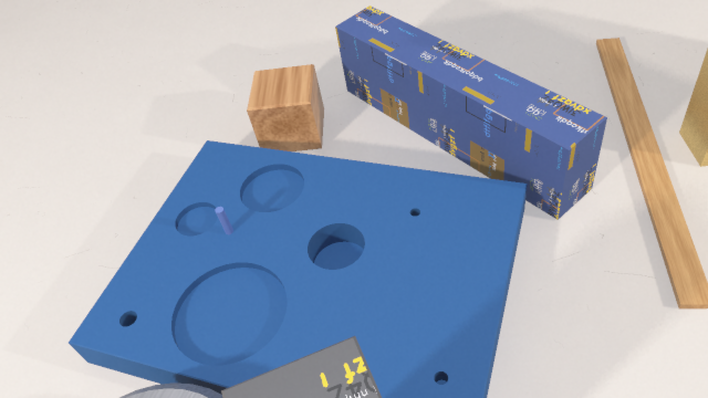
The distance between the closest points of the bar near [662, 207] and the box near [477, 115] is 2 centimetres.
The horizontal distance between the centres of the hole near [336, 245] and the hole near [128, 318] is 10 centimetres.
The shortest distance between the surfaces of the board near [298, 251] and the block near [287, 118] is 1 centimetre.
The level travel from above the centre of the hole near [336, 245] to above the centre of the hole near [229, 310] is 6 centimetres.
